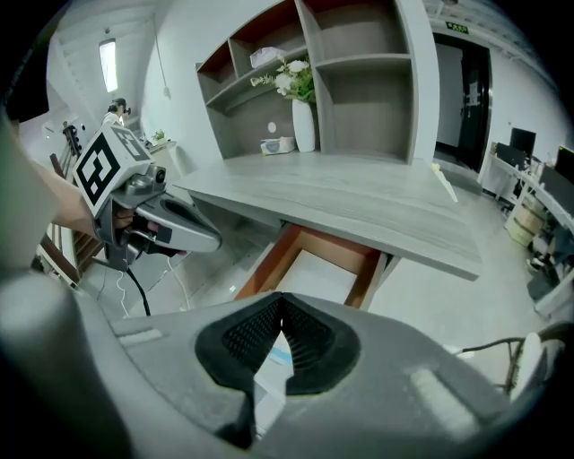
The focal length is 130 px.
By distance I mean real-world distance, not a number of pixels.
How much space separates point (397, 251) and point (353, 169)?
0.718ft

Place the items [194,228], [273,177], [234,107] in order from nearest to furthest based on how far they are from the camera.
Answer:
1. [194,228]
2. [273,177]
3. [234,107]

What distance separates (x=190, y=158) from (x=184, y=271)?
1.204m

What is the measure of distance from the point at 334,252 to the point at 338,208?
12.4cm

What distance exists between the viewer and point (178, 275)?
2.419 ft

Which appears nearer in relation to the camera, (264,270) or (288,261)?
(264,270)

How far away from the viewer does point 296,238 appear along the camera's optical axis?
30.9 cm

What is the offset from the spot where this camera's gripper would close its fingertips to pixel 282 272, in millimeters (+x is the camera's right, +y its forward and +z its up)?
(1, 168, -42)

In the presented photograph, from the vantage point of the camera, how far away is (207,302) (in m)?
0.791

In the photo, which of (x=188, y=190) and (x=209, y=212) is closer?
(x=188, y=190)

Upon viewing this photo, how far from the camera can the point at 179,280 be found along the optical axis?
2.471 ft

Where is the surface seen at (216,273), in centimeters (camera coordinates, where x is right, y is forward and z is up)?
(-53.0, 95.4, -35.7)

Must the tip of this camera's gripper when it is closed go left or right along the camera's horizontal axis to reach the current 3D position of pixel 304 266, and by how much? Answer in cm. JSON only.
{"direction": "right", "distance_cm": 4.4}

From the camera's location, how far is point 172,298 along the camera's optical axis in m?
0.738

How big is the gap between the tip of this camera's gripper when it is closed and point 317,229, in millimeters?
84

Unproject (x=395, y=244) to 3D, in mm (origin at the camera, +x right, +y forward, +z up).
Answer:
(107, 108, -16)

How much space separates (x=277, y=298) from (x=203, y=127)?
123.3cm

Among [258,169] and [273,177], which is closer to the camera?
[273,177]

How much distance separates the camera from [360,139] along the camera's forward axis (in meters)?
0.380

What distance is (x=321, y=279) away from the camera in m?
0.230

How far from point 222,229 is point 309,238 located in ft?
2.339

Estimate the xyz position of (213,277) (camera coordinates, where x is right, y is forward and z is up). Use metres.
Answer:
(-0.545, 0.935, -0.382)

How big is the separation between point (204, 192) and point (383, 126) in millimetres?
571

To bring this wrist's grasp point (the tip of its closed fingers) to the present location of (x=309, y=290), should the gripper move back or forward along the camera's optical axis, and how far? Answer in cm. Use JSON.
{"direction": "forward", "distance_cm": 11.7}

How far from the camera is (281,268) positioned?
0.280 m

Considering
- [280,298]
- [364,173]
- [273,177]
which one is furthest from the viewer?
[273,177]

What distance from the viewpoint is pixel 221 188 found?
319mm
